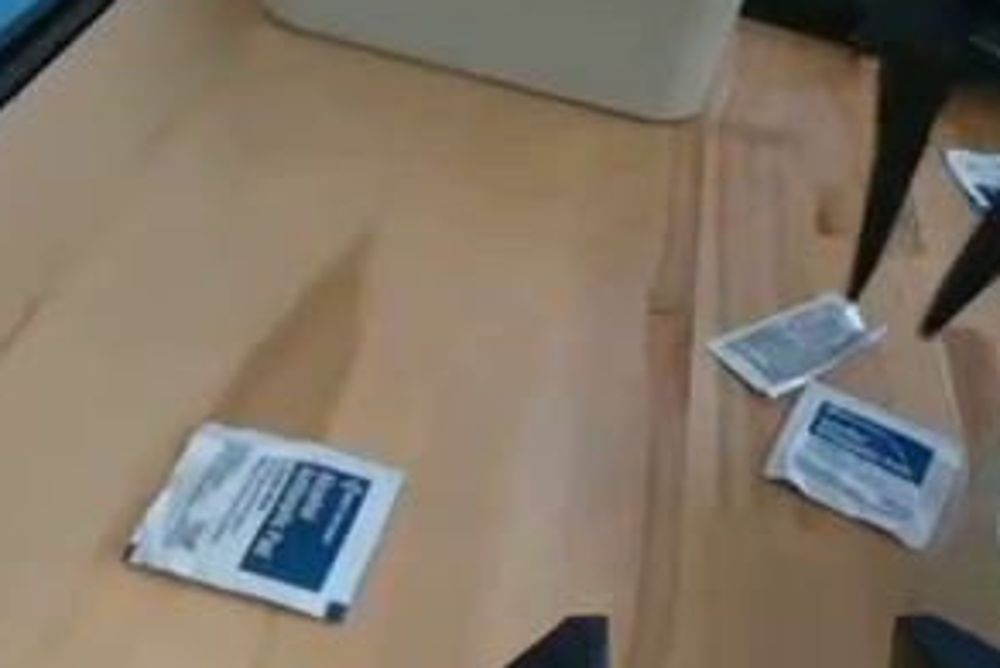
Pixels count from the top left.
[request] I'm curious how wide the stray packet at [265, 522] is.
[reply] about 5.2 cm
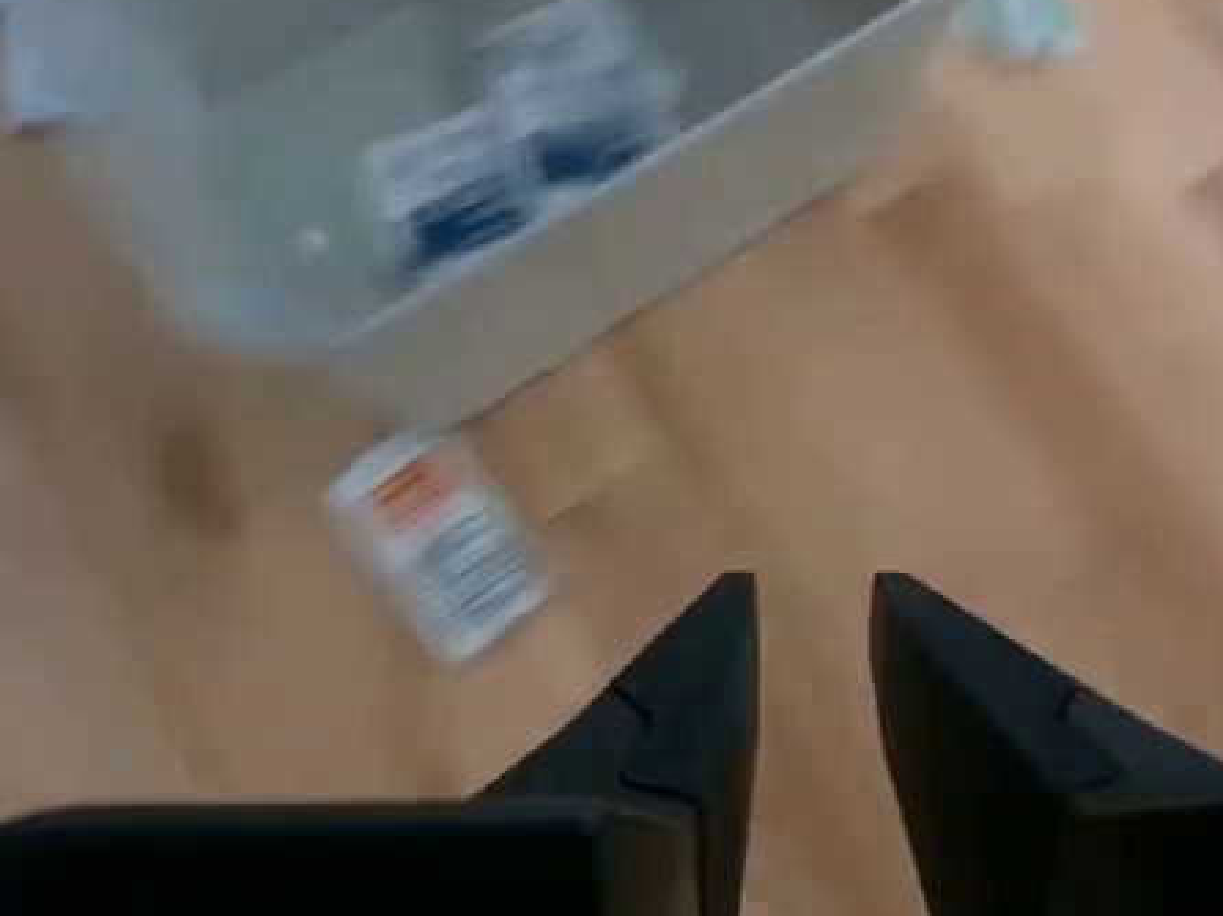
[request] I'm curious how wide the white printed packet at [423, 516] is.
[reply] about 3.7 cm
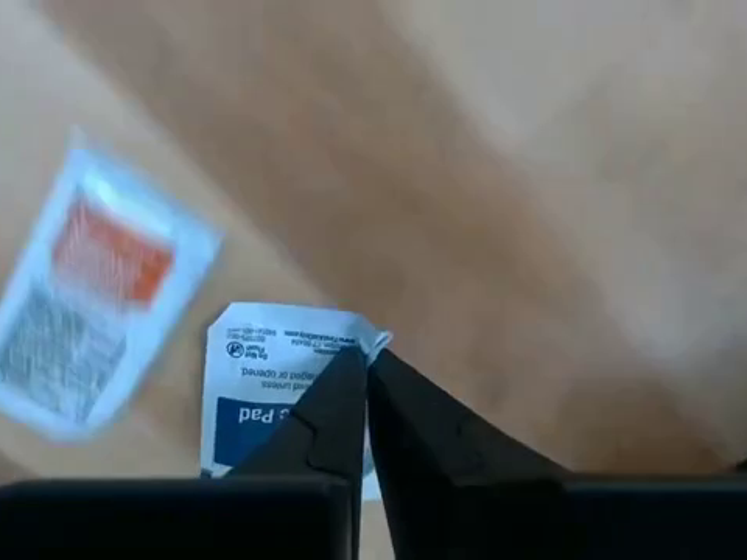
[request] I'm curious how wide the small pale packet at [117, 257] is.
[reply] about 3.5 cm
